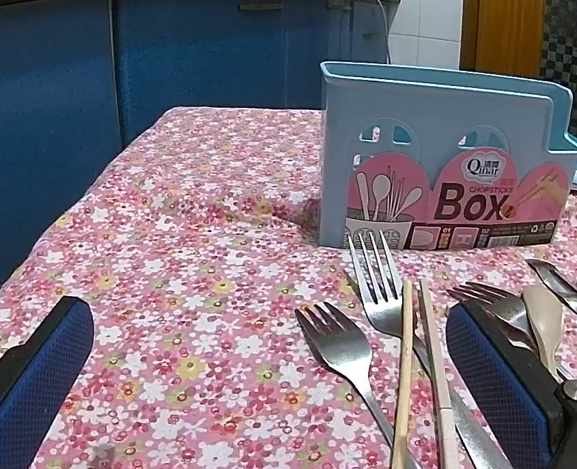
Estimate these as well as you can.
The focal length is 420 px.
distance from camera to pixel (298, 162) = 15.4 inches
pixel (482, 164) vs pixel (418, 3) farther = Pixel (418, 3)
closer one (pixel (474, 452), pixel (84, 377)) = Pixel (474, 452)
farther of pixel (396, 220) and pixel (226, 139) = Pixel (226, 139)
